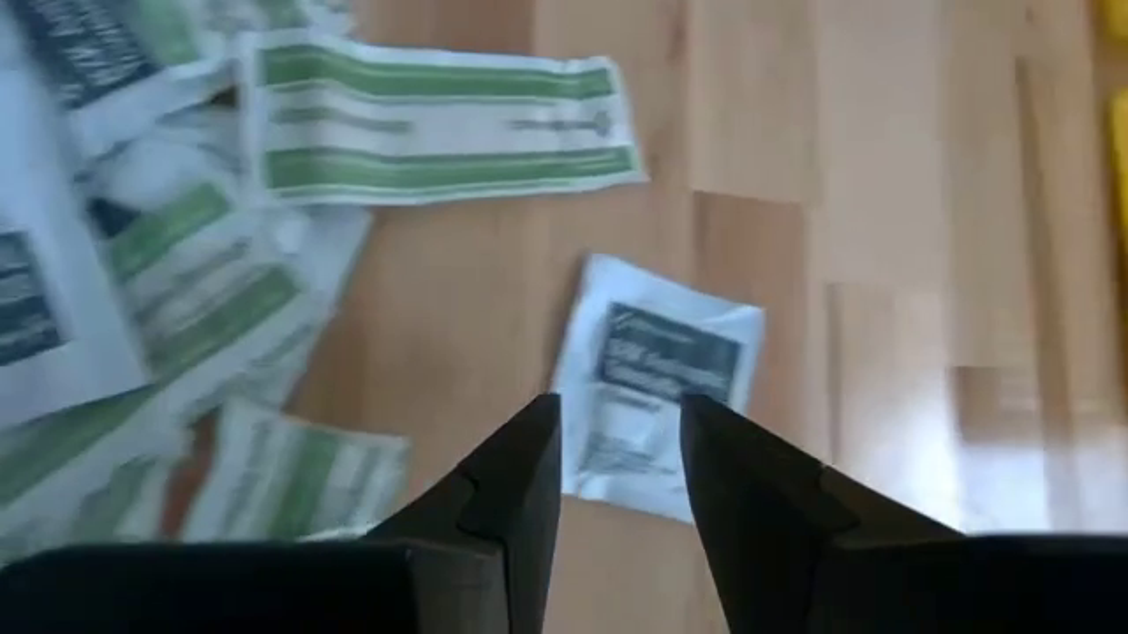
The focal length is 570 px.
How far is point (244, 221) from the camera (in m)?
0.107
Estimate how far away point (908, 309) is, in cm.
17.2
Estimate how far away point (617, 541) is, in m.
0.132
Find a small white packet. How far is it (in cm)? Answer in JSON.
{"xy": [663, 340], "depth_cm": 14.1}
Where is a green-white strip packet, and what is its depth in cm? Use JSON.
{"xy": [385, 125], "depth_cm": 11.8}
